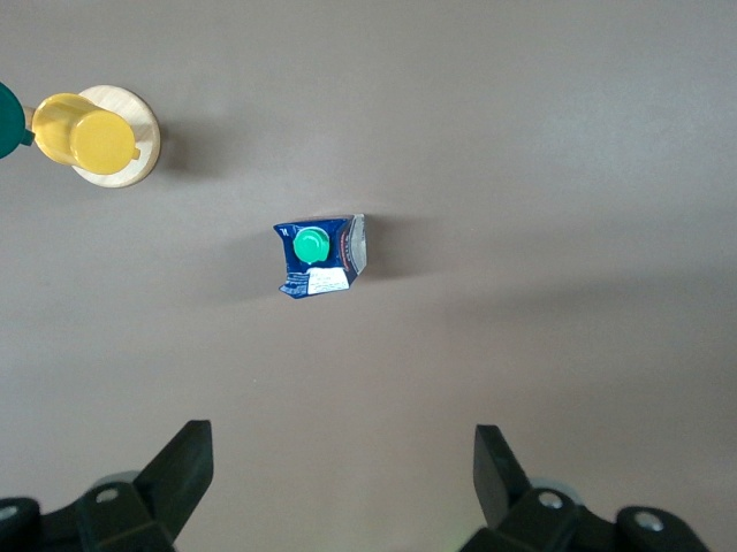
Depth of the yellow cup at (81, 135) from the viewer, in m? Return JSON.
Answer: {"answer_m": 0.436}
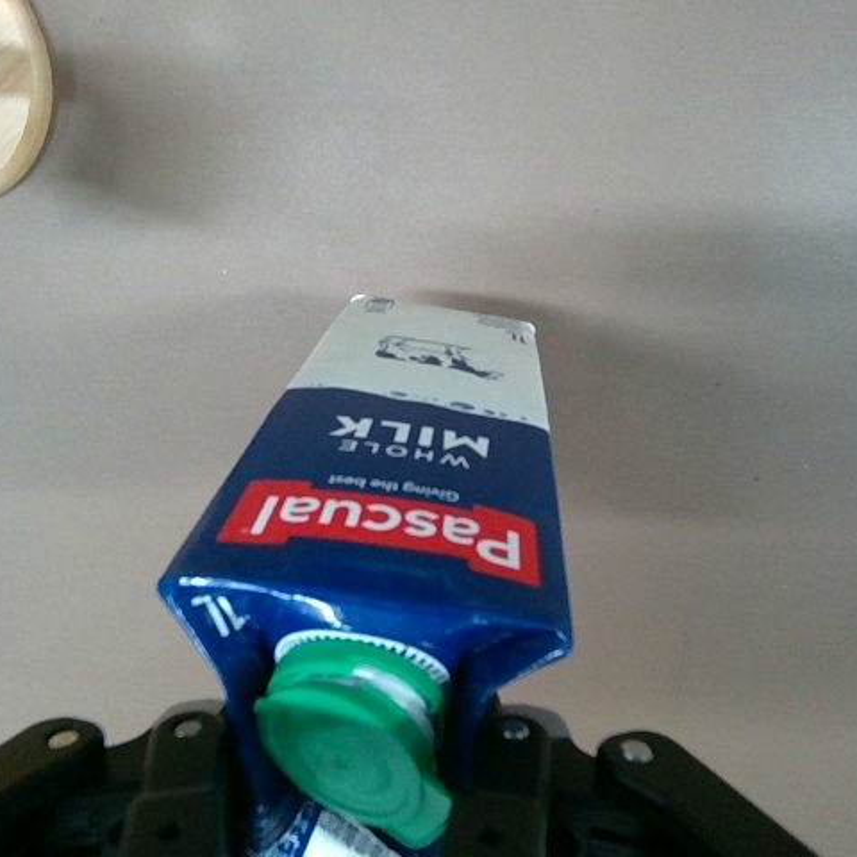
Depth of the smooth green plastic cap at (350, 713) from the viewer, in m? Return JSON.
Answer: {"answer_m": 0.103}
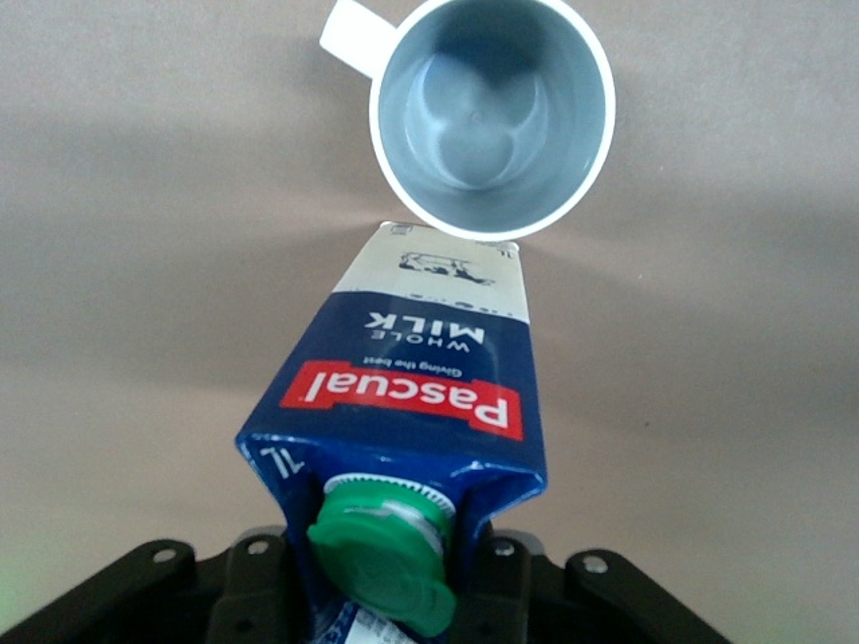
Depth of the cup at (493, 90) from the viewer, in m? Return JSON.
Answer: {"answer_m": 0.256}
